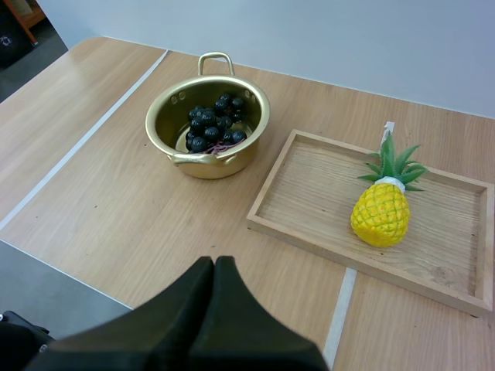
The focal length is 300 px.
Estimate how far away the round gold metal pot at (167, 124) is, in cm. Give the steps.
True span ≈ 16.1 cm
Edge pixels: (175, 84), (251, 160)
Span in pixels = √((251 - 175)² + (160 - 84)²) = 107 px
Distance from the camera = focal length × true span / span in pixels = 300 × 16.1 / 107 = 45.1 cm
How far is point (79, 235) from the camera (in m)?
0.387
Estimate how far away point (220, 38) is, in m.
0.542
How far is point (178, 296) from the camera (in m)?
0.079
